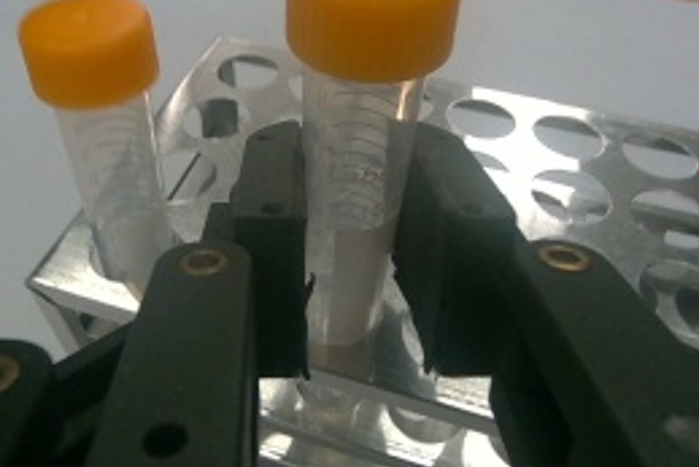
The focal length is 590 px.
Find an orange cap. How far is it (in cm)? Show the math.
Pixel: (87, 31)
Endpoints: (28, 65), (151, 34)
Apparent size = sqrt((151 - 28)^2 + (65 - 34)^2) = 127 px
Physical size: about 1.9 cm
Distance from the camera = focal length * physical size / apparent size = 590 * 1.9 / 127 = 8.8 cm
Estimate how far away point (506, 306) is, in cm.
7.6
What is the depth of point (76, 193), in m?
0.241
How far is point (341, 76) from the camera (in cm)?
6.1
